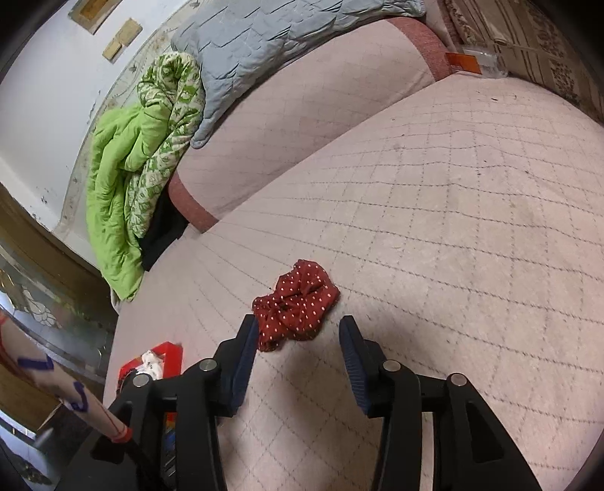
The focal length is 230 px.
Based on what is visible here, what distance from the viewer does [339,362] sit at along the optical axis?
17.7 cm

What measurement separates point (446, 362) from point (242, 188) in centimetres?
50.6

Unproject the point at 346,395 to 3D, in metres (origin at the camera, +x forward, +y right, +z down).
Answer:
(0.156, 0.038, 0.105)

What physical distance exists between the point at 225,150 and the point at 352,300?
0.43 m

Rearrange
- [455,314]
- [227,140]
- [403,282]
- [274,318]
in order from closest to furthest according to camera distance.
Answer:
1. [455,314]
2. [403,282]
3. [274,318]
4. [227,140]

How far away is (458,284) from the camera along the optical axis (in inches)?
5.81

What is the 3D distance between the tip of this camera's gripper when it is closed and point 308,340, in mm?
87

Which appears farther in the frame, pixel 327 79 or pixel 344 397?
pixel 327 79

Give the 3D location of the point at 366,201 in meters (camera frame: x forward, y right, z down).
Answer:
(0.258, 0.080, -0.070)

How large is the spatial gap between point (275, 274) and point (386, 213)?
0.15 m

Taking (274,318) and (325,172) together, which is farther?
(325,172)

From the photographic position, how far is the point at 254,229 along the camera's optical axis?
385 millimetres

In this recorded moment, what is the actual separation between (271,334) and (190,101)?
20.17 inches

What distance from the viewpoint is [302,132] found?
1.391 ft

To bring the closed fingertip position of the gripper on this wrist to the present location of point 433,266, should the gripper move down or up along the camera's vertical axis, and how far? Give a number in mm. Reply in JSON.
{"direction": "up", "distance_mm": 32}

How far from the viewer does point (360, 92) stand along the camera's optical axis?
0.36 meters

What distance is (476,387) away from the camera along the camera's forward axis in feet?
0.33

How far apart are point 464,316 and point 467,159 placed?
0.18 m

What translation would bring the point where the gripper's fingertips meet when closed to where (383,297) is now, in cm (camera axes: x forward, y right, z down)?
(5.6, 7.1, -0.6)

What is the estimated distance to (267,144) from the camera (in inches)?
17.44

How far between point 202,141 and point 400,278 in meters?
0.50

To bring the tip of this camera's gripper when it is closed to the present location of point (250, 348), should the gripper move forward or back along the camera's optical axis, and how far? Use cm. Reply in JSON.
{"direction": "back", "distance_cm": 3.6}

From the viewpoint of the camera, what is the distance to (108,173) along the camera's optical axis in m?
0.48

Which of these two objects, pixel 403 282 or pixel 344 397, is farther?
pixel 403 282

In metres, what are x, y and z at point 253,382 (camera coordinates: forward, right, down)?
(0.215, -0.047, 0.127)

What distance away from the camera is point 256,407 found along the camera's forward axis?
0.639 feet

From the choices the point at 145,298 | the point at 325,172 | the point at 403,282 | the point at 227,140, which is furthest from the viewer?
the point at 145,298
